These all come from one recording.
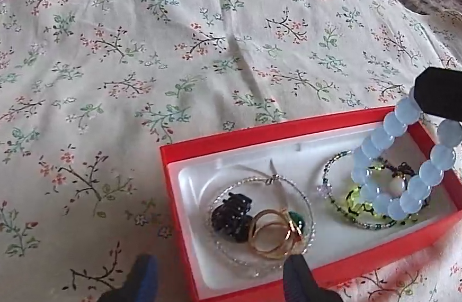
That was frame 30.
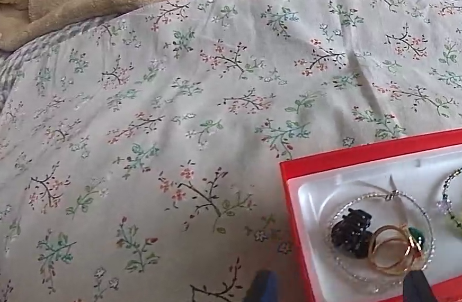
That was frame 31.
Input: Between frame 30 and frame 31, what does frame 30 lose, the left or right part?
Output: left
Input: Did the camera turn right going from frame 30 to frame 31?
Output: no
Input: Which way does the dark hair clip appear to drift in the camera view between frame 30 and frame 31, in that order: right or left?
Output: right
